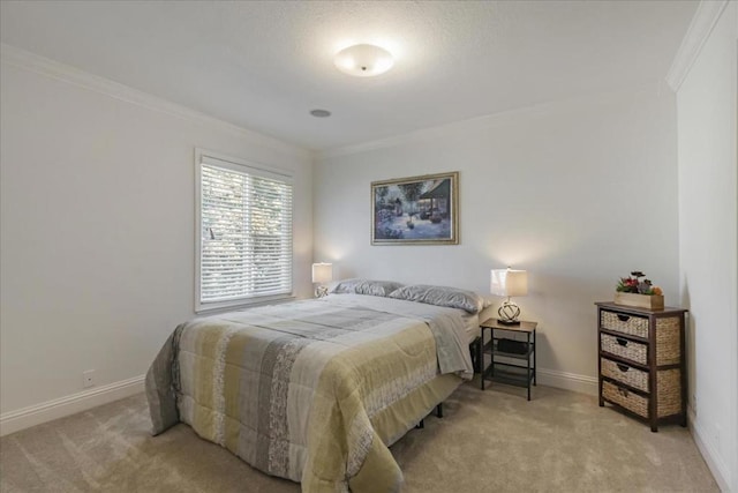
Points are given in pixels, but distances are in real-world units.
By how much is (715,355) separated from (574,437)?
0.95m

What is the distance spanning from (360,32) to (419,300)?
7.66 ft

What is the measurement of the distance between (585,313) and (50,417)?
4.36 meters

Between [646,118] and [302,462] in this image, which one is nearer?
[302,462]

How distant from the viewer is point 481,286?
369 centimetres

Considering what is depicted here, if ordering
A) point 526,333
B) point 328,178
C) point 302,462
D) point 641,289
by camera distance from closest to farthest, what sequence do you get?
point 302,462
point 641,289
point 526,333
point 328,178

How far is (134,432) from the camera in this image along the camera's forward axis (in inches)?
94.9

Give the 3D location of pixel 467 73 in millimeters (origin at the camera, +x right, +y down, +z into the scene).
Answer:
(766, -1345, 2732)

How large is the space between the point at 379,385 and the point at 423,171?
2.76m

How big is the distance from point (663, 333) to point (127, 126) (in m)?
4.50

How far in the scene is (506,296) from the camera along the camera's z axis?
325 cm

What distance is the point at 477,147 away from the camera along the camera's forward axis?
372 centimetres

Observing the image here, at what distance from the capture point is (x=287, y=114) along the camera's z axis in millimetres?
3590

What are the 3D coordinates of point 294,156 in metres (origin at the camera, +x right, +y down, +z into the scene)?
(-1.01, -1.22, 4.78)

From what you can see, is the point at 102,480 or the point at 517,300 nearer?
the point at 102,480

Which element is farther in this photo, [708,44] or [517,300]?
[517,300]

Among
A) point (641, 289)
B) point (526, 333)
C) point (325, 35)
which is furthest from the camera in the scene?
point (526, 333)

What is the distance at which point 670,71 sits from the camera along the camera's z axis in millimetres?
2666

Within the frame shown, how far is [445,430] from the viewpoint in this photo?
2436 millimetres

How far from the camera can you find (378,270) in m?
4.43

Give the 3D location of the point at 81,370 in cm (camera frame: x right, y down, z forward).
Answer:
(-228, 98, 278)

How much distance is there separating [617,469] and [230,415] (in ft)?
7.45

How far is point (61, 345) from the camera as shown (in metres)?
2.68
